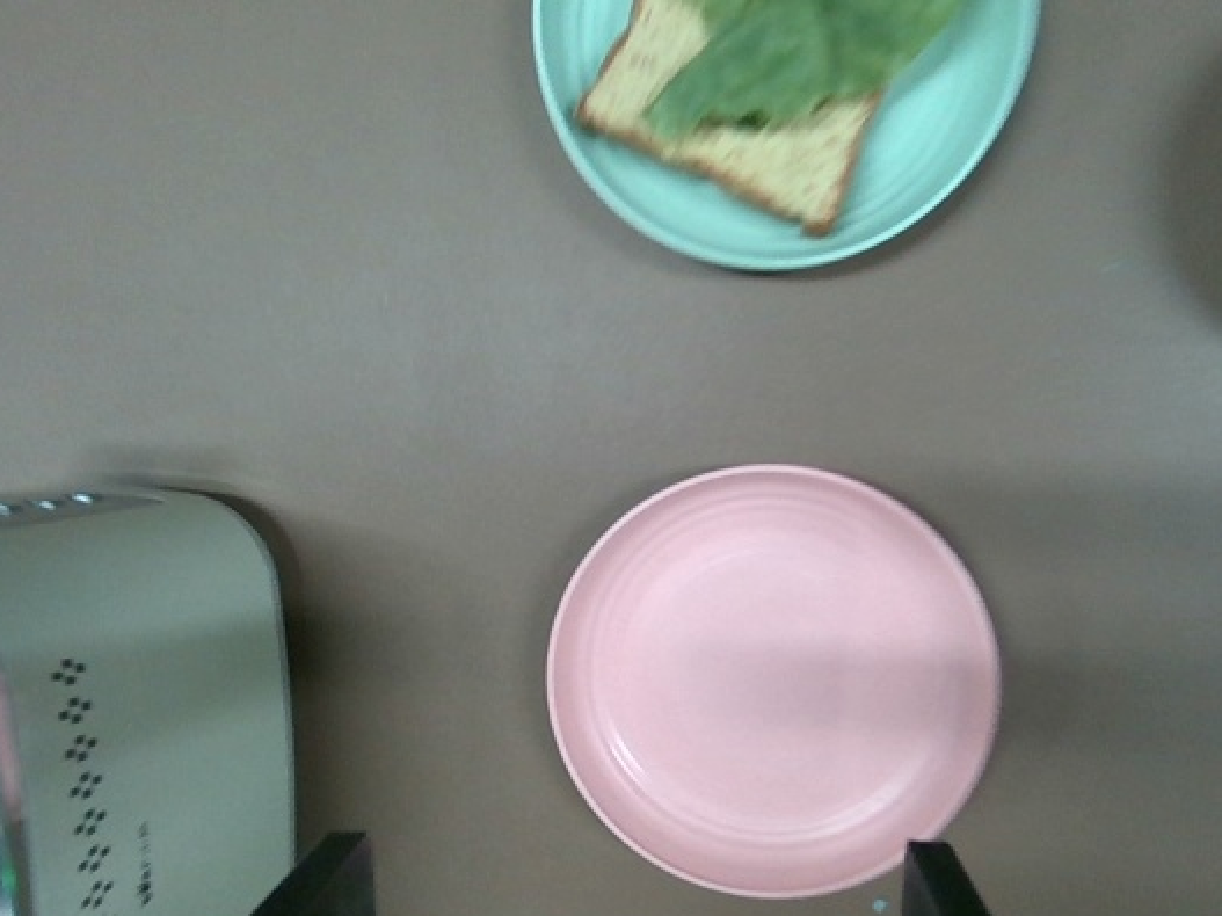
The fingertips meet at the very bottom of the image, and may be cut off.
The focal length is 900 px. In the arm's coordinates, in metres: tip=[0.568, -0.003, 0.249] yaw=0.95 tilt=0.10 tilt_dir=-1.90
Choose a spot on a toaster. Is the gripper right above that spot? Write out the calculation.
Toaster: at (119, 706)
Spot straight below the gripper: (725, 618)
Error right in the picture ≈ -0.208 m
Error up in the picture ≈ -0.007 m
Picture right, in the arm's axes = (cos(yaw), sin(yaw)) = (cos(0.95), sin(0.95)) = (0.582, 0.813)
Picture up, in the arm's axes = (-sin(yaw), cos(yaw)) = (-0.813, 0.582)
Move = error right · picture right + error up · picture up = -0.208 · (0.582, 0.813) + (-0.007) · (-0.813, 0.582) = (-0.115, -0.173) m
New position = tip + move = (0.568, -0.003) + (-0.115, -0.173) = (0.453, -0.176) m
Distance to move = √((-0.115)² + (-0.173)²) = 0.208 m
Lined up (within 0.02 m)? 0.208 ≥ 0.02, so no
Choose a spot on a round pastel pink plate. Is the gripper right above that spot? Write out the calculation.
Round pastel pink plate: at (773, 648)
Spot straight below the gripper: (725, 618)
Error right in the picture ≈ 0.022 m
Error up in the picture ≈ -0.015 m
Picture right, in the arm's axes = (cos(yaw), sin(yaw)) = (cos(0.95), sin(0.95)) = (0.582, 0.813)
Picture up, in the arm's axes = (-sin(yaw), cos(yaw)) = (-0.813, 0.582)
Move = error right · picture right + error up · picture up = 0.022 · (0.582, 0.813) + (-0.015) · (-0.813, 0.582) = (0.025, 0.009) m
New position = tip + move = (0.568, -0.003) + (0.025, 0.009) = (0.593, 0.006) m
Distance to move = √(0.025² + 0.009²) = 0.027 m
Lined up (within 0.02 m)? 0.027 ≥ 0.02, so no
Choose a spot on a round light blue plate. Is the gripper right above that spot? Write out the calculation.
Round light blue plate: at (937, 121)
Spot straight below the gripper: (725, 618)
Error right in the picture ≈ 0.094 m
Error up in the picture ≈ 0.211 m
Picture right, in the arm's axes = (cos(yaw), sin(yaw)) = (cos(0.95), sin(0.95)) = (0.582, 0.813)
Picture up, in the arm's axes = (-sin(yaw), cos(yaw)) = (-0.813, 0.582)
Move = error right · picture right + error up · picture up = 0.094 · (0.582, 0.813) + 0.211 · (-0.813, 0.582) = (-0.117, 0.199) m
New position = tip + move = (0.568, -0.003) + (-0.117, 0.199) = (0.451, 0.196) m
Distance to move = √((-0.117)² + 0.199²) = 0.231 m
Lined up (within 0.02 m)? 0.231 ≥ 0.02, so no
